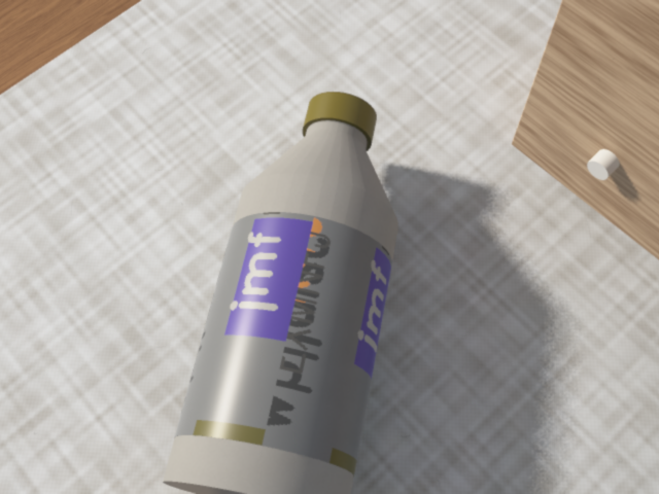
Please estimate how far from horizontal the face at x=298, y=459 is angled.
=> Roughly 28°
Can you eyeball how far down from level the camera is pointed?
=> Roughly 66°
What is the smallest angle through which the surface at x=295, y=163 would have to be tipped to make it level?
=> Roughly 37°
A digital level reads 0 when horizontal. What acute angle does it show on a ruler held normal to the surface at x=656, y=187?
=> Roughly 0°
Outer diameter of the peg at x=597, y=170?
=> Roughly 10 mm
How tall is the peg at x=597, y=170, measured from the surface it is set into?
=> Roughly 7 mm
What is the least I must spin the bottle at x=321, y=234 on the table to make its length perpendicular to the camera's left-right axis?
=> Roughly 16°
